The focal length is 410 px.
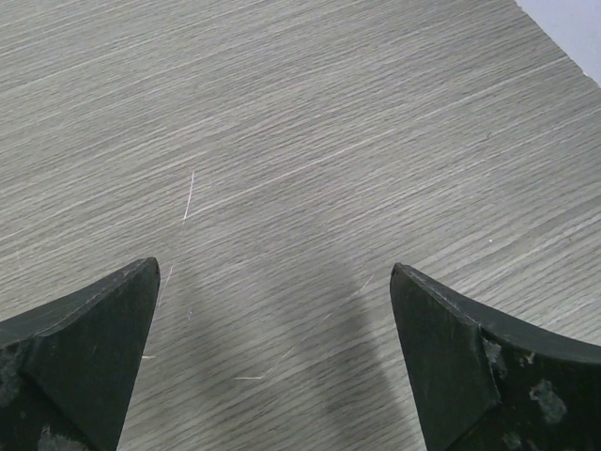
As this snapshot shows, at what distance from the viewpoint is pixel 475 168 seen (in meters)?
0.221

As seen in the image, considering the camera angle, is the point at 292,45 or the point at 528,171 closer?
the point at 528,171

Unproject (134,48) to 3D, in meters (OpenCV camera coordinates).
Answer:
(-0.107, -0.114, 0.255)

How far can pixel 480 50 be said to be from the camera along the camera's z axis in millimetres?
257

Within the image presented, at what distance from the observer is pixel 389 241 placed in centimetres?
20.4

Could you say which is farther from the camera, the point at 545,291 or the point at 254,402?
the point at 545,291

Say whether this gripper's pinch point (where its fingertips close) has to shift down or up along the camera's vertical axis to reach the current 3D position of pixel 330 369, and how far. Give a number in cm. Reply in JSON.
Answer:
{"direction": "down", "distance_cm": 4.6}

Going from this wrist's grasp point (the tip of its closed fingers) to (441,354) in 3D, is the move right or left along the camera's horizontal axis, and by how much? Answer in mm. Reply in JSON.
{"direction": "right", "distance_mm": 47}

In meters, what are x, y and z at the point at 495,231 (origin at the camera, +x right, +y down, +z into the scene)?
(0.097, 0.003, 0.206)

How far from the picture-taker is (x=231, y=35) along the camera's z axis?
261 mm

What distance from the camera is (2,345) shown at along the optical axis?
0.227 feet

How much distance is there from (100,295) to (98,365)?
0.018 m

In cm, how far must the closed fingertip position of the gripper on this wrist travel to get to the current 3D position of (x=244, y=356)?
5.3

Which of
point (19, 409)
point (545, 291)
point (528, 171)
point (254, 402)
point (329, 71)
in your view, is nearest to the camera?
point (19, 409)

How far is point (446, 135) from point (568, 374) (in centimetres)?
18.8

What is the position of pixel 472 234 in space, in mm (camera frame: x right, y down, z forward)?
(85, 4, 206)

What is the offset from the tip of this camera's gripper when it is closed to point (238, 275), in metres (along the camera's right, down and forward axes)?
(-0.019, 0.007, 0.046)

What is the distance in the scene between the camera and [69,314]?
0.296ft

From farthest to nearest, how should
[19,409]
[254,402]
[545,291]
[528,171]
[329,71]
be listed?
1. [329,71]
2. [528,171]
3. [545,291]
4. [254,402]
5. [19,409]

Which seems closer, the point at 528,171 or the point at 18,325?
the point at 18,325

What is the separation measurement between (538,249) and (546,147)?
63 millimetres

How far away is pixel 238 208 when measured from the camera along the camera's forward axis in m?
0.210

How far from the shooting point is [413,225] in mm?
207

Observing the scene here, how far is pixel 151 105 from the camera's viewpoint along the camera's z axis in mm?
237

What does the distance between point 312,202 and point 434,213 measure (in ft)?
0.204

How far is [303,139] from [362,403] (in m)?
0.137

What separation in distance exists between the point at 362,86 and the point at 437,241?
104 mm
